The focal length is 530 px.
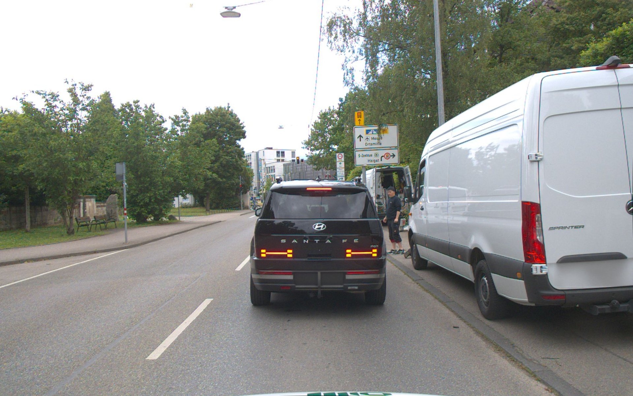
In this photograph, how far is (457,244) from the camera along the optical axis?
7.73 m

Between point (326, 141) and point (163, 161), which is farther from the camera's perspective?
point (326, 141)

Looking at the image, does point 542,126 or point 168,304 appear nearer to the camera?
point 542,126

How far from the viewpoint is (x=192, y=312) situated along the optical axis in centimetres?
694

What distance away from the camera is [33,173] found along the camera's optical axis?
2433cm

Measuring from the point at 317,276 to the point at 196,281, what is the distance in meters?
3.63

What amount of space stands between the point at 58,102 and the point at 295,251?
1923 cm

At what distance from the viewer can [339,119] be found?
6603cm

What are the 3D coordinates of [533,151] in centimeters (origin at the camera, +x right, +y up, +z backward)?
(205, 39, -513)

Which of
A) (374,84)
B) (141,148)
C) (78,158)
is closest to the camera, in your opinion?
(78,158)

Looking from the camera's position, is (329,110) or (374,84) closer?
(374,84)

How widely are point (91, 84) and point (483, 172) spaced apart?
66.0ft

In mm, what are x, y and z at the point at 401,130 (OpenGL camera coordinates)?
(3941, 3042, -26331)

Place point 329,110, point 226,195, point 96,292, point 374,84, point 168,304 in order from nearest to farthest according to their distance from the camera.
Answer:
point 168,304 < point 96,292 < point 374,84 < point 329,110 < point 226,195

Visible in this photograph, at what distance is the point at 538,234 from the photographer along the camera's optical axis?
5086 millimetres

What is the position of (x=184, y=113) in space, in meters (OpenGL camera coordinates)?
(-9.15, 5.16, -35.61)

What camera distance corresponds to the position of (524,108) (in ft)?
17.8

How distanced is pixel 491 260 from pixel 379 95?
1770cm

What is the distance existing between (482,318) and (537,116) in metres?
2.57

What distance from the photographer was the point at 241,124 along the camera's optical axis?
61353 millimetres

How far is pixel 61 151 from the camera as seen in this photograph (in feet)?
73.2

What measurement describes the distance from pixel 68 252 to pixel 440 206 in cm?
1361

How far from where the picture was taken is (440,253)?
8.78 metres
